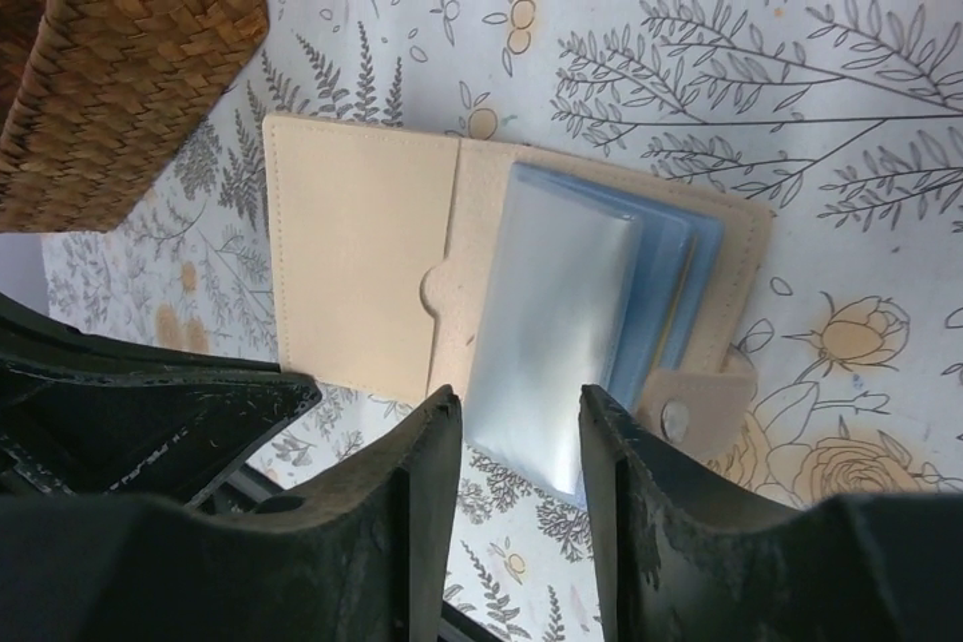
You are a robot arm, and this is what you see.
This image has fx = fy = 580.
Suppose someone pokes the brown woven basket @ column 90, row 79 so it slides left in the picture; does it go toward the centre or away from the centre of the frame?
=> Away from the centre
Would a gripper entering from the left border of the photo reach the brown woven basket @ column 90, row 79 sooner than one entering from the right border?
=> Yes
